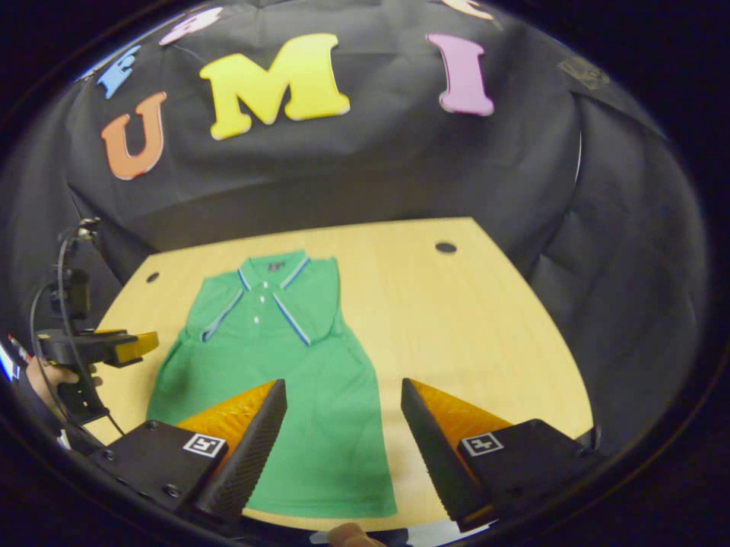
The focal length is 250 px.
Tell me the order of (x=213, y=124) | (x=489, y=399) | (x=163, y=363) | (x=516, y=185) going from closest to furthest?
(x=489, y=399), (x=163, y=363), (x=213, y=124), (x=516, y=185)

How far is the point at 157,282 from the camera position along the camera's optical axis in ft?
1.667

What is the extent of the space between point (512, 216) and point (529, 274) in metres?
0.327

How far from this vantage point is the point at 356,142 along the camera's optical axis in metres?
0.499

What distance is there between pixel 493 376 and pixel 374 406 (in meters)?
0.179

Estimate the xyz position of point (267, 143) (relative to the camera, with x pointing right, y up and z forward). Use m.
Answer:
(-0.226, 0.360, 0.477)

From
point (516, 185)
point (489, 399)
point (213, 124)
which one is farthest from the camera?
point (516, 185)

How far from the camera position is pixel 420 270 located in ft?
1.692

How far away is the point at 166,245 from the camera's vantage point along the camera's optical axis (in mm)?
624

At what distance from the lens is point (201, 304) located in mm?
429

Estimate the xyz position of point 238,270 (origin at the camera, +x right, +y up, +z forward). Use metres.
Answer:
(-0.303, 0.009, 0.533)

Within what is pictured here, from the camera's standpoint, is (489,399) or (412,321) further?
(412,321)

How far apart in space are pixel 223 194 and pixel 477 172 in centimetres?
68.6

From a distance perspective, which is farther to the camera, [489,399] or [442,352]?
[442,352]

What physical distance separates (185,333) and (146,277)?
0.403 metres

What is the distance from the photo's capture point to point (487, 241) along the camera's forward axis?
59.6cm

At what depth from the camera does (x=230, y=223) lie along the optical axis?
2.018 ft

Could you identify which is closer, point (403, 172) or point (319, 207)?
point (403, 172)

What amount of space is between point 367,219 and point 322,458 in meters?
0.620

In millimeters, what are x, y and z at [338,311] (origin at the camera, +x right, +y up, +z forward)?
(-44, -74, 411)

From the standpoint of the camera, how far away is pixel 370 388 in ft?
0.962

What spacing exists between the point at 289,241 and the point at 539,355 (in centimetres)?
65.5

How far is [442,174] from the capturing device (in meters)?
0.572
